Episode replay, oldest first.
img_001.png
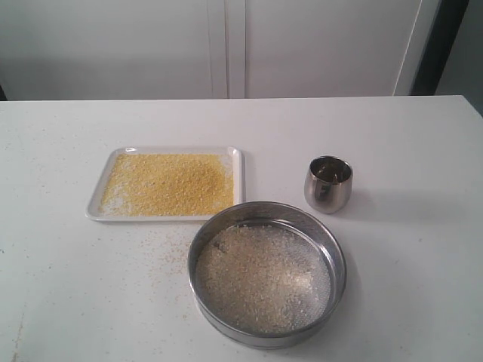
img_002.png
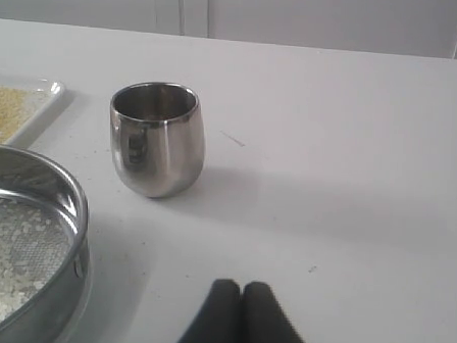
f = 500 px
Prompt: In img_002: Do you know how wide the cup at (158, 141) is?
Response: 75 mm

